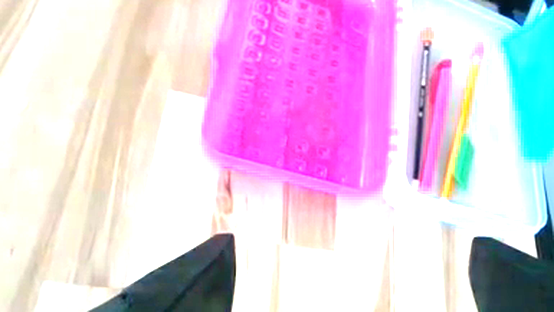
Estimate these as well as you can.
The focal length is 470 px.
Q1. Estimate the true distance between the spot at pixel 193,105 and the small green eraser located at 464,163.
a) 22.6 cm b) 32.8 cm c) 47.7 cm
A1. a

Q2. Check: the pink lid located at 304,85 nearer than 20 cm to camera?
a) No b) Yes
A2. a

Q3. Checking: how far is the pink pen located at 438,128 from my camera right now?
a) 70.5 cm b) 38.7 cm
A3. b

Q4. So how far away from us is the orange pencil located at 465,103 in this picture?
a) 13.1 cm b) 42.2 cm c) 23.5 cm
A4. b

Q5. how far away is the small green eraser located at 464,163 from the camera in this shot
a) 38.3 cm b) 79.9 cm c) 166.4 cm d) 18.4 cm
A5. a

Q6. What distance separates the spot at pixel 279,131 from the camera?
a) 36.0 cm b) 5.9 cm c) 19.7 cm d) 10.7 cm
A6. a

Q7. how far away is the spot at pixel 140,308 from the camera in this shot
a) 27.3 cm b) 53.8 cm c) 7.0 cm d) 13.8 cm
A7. c

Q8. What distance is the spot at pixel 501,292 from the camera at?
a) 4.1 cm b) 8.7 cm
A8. b

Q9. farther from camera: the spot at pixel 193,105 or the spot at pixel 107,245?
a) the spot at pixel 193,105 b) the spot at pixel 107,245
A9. a

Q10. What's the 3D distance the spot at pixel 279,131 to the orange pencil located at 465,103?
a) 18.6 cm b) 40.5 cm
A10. a

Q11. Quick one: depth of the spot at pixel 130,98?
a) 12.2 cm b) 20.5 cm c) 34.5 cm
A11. c

